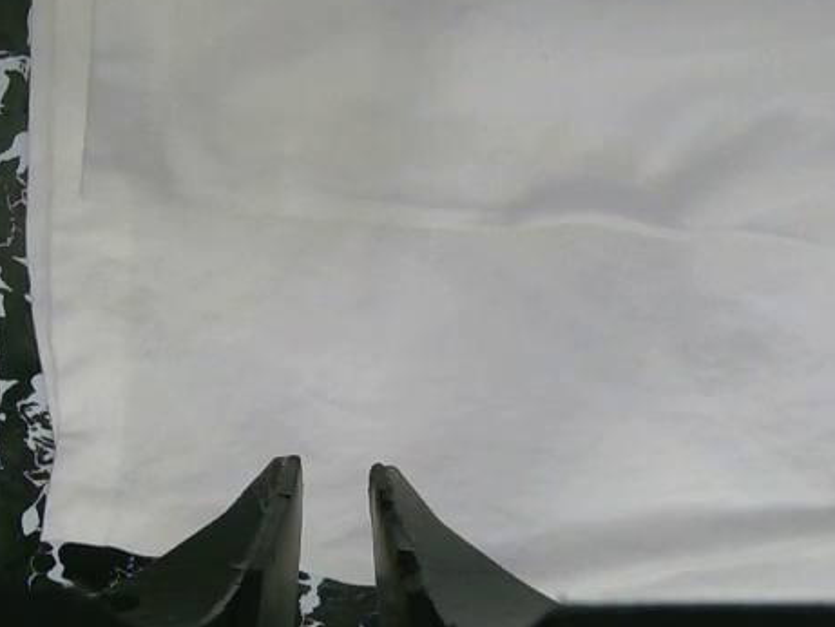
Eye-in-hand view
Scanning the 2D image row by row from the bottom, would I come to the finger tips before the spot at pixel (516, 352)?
Yes.

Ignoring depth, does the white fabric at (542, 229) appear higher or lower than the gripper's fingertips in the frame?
Higher.

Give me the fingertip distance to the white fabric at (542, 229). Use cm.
10.0 cm.

